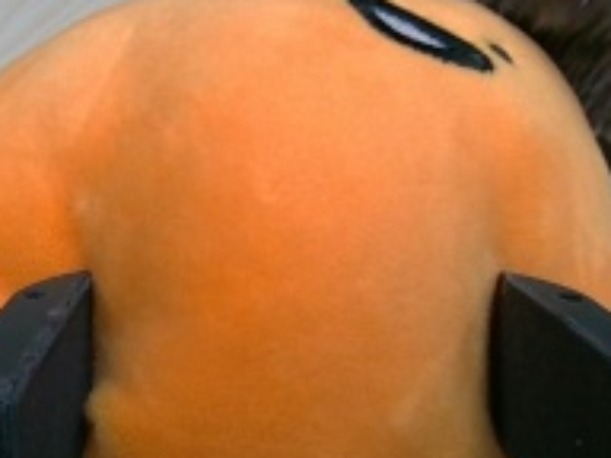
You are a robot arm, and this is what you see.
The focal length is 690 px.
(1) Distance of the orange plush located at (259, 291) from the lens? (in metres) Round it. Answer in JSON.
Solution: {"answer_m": 0.08}
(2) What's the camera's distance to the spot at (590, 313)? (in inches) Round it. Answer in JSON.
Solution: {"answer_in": 3}
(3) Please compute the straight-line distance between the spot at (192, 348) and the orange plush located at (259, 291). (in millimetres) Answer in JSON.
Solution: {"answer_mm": 10}
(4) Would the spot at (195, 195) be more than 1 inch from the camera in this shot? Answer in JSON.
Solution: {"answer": true}
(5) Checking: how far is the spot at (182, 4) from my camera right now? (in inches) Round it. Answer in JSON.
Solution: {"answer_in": 4}
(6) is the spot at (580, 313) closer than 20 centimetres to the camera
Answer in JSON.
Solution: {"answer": true}
